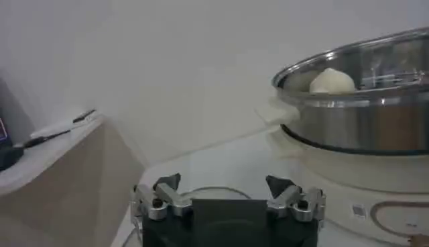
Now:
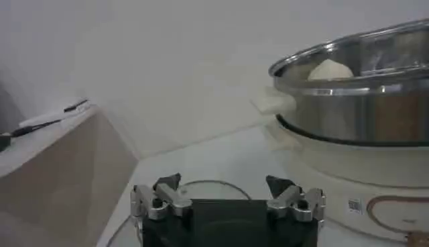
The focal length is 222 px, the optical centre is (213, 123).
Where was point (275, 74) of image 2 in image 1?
[278, 84]
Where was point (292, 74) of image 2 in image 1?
[294, 82]
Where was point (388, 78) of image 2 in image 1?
[387, 92]
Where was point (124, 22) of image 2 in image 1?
[129, 34]
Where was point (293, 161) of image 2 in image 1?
[298, 168]
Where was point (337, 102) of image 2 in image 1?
[339, 113]
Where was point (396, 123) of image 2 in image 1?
[396, 133]
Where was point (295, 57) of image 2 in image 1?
[297, 66]
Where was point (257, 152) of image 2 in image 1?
[262, 157]
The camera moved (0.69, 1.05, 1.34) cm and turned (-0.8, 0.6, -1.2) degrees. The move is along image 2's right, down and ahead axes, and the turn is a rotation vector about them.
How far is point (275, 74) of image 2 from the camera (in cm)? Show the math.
In image 1: (278, 84)
Lens distortion: small
With the camera's turn undone = (278, 84) rotated by (0.8, -0.6, 1.2) degrees = (276, 82)
Parallax in y = 82 - 74 = 8 px, too small to triangulate
Depth ≈ 37.0 cm
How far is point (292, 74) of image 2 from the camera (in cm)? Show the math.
In image 1: (294, 82)
Lens distortion: small
With the camera's turn undone = (294, 82) rotated by (0.8, -0.6, 1.2) degrees = (292, 81)
Parallax in y = 81 - 74 = 7 px, too small to triangulate
Depth ≈ 40.9 cm
